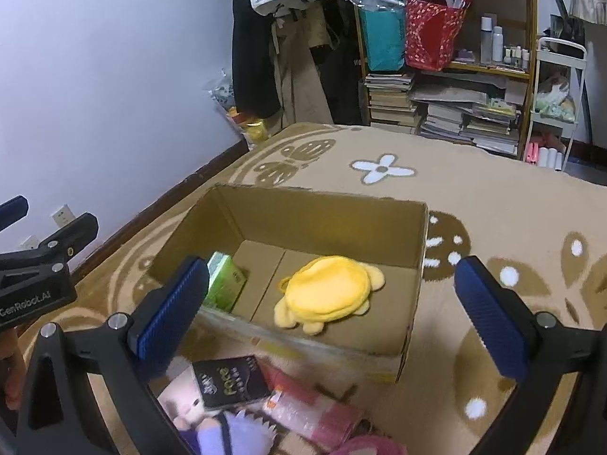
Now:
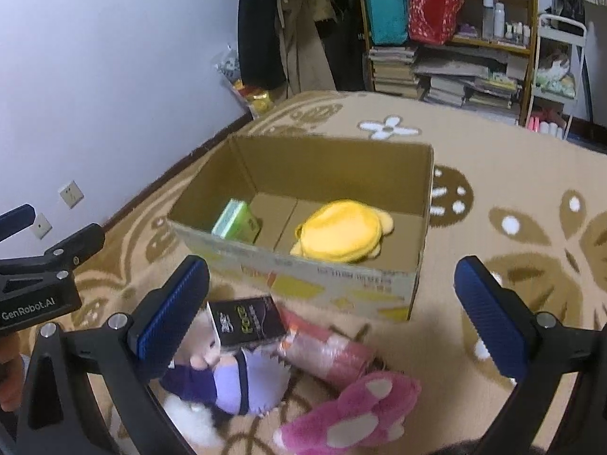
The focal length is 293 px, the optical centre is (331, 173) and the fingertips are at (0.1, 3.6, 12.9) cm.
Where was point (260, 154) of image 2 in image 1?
[244, 204]
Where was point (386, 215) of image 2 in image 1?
[375, 270]
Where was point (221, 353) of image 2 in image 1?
[204, 412]
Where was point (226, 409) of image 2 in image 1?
out of view
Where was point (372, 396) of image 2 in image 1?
out of view
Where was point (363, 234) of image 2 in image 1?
[350, 291]
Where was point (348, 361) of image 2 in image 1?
[333, 424]
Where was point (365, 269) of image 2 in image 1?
[352, 337]
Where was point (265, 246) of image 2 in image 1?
[247, 309]
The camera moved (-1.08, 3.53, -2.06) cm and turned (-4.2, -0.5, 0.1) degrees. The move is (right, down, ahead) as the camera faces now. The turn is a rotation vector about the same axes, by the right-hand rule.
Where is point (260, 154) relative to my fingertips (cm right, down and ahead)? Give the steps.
Match in image 1: (244, 204)
Lens distortion: small
Corrected for the turn = (244, 204) rotated by (4.2, 0.5, -0.1) degrees = (247, 183)
Shift in y = 183 - 154 = 29 px
Pixels from centre = 183 - 173 = 10 px
Depth = (focal length · move down - pixels from centre · move ahead) / shift = (293 · 3.53 - 10 · (-2.06)) / 29 = (1034.29 - (-20.6)) / 29 = 1054.89 / 29 = 36.4 cm
Right of the camera ≈ -9.2 cm
Down from the camera ≈ -2.4 cm
Offset = (right, down, depth) - fingertips = (-9.2, -2.4, 36.4) - (0.1, 3.6, 12.9) = (-9.3, -6.0, 23.5) cm
Between the fingers? no
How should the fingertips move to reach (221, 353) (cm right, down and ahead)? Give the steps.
Match in image 1: (204, 412)
Lens distortion: too large to triangulate
Depth by eye ≈ 19.9 cm
Right of the camera ≈ -9.3 cm
Down from the camera ≈ 15.1 cm
Offset = (right, down, depth) - fingertips = (-9.3, 15.1, 19.9) - (0.1, 3.6, 12.9) = (-9.4, 11.5, 7.0) cm
Between the fingers? no
